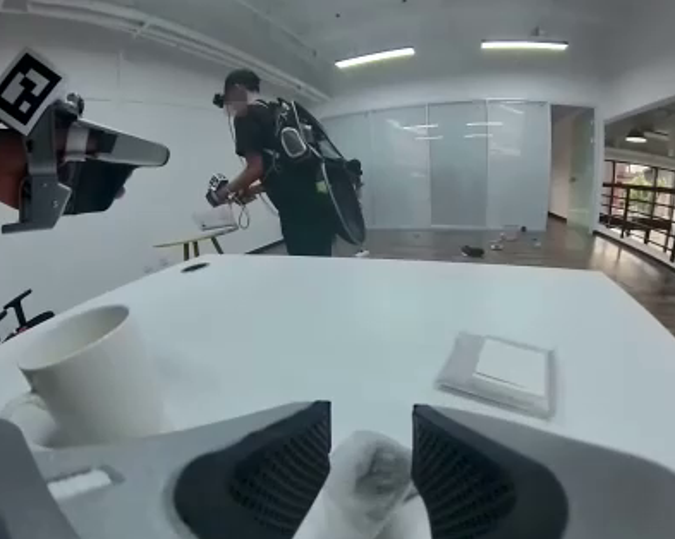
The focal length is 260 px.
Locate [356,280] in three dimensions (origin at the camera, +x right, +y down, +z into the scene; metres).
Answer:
(0.027, 0.016, 0.377)

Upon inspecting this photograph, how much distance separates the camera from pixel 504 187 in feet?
11.883

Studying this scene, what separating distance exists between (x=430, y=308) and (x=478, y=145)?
14.603 feet

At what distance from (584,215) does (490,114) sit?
2.369 metres

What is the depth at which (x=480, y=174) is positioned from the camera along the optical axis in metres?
3.734

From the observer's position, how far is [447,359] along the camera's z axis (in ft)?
0.625

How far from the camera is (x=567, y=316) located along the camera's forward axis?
0.209m

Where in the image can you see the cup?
(88, 364)

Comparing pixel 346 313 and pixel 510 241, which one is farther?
pixel 510 241

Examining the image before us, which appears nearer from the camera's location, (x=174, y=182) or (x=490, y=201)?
(x=174, y=182)

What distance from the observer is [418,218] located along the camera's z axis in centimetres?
438.7

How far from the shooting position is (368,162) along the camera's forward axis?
4.464 meters

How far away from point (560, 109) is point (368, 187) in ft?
11.792

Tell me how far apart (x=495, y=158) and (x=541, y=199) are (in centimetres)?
101.4

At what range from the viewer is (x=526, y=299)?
25.8 cm

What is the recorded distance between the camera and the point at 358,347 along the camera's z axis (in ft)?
0.741

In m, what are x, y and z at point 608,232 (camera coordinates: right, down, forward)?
(4.243, -0.675, 2.848)
